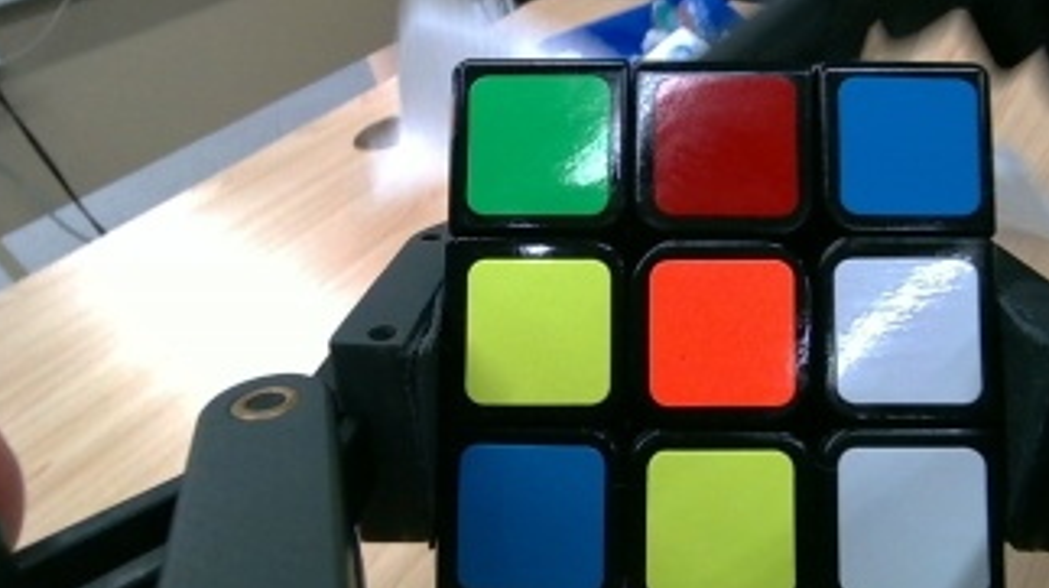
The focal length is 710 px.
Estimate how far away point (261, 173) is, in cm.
45.4
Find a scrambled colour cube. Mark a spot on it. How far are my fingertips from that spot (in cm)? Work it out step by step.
Where the fingertips would meet: at (682, 269), depth: about 11.2 cm
Scrambled colour cube: at (719, 339), depth: about 7.5 cm
Ahead = object depth - fingertip depth = 7.5 - 11.2 = -3.7 cm
Right of the fingertips: about 0.1 cm
Down from the fingertips: about 0.7 cm
Total distance = sqrt(ahead^2 + right^2 + down^2) = sqrt((-3.7)^2 + 0.1^2 + 0.7^2) = 3.8 cm
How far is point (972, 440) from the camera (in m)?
0.072
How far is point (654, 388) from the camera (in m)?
0.075
